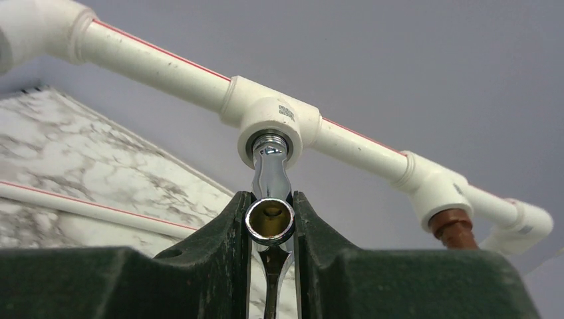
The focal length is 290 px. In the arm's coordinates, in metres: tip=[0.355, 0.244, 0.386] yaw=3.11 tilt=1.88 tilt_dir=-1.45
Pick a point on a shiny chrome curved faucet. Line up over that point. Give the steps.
Shiny chrome curved faucet: pixel (269, 171)
Where the gripper would land: (273, 197)
Offset right in the picture ≈ -0.008 m
Offset up in the picture ≈ 0.001 m
Picture right, in the arm's axes = (cos(yaw), sin(yaw)) = (cos(3.11), sin(3.11)) = (-1.000, 0.032)
Picture up, in the arm's axes = (-sin(yaw), cos(yaw)) = (-0.032, -1.000)
Move = offset right · picture right + offset up · picture up = -0.008 · (-1.000, 0.032) + 0.001 · (-0.032, -1.000) = (0.008, -0.001) m
Goal = tip + move = (0.355, 0.244) + (0.008, -0.001) = (0.363, 0.243) m
Distance to move = √(0.008² + (-0.001)²) = 0.008 m
Lined up before the move (within 0.02 m)? 0.008 < 0.02, so yes
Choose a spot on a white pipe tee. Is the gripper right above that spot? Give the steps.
White pipe tee: pixel (276, 119)
Where the gripper would land: (273, 197)
Offset right in the picture ≈ -0.012 m
Offset up in the picture ≈ 0.030 m
Picture right, in the arm's axes = (cos(yaw), sin(yaw)) = (cos(3.11), sin(3.11)) = (-1.000, 0.032)
Picture up, in the arm's axes = (-sin(yaw), cos(yaw)) = (-0.032, -1.000)
Move = offset right · picture right + offset up · picture up = -0.012 · (-1.000, 0.032) + 0.030 · (-0.032, -1.000) = (0.011, -0.030) m
Goal = tip + move = (0.355, 0.244) + (0.011, -0.030) = (0.366, 0.214) m
Distance to move = √(0.011² + (-0.030)²) = 0.032 m
Lined up (within 0.02 m)? 0.032 ≥ 0.02, so no
